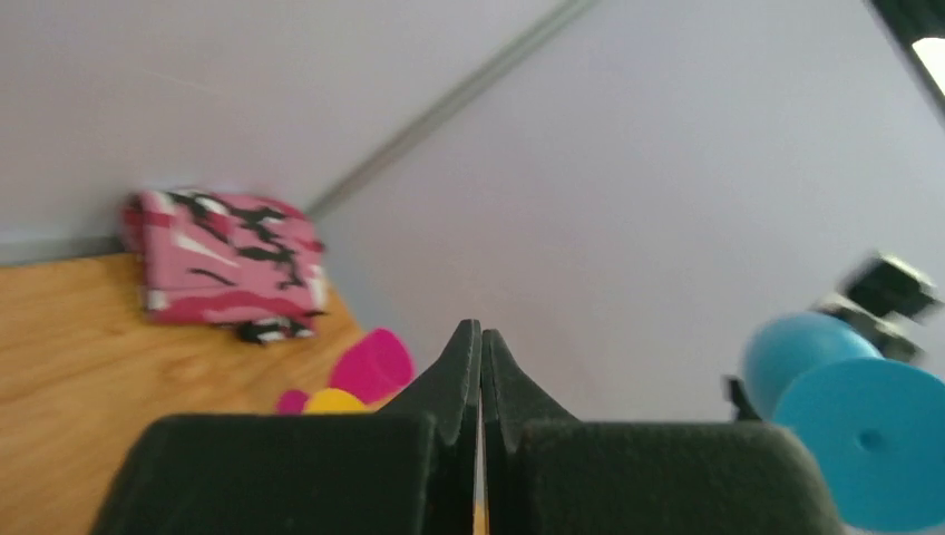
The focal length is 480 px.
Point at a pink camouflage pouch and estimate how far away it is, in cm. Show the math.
Position in the image: (227, 247)
Edge pixels: (138, 256), (323, 276)
Size in the image = √((323 - 138)² + (276 - 256)²) = 186 px
Physical size ≈ 23.2 cm
Distance from the camera = focal length · physical size / size in the image = 480 · 23.2 / 186 = 59.9 cm
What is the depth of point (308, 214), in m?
0.91
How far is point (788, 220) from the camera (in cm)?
75.0
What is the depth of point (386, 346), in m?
0.61
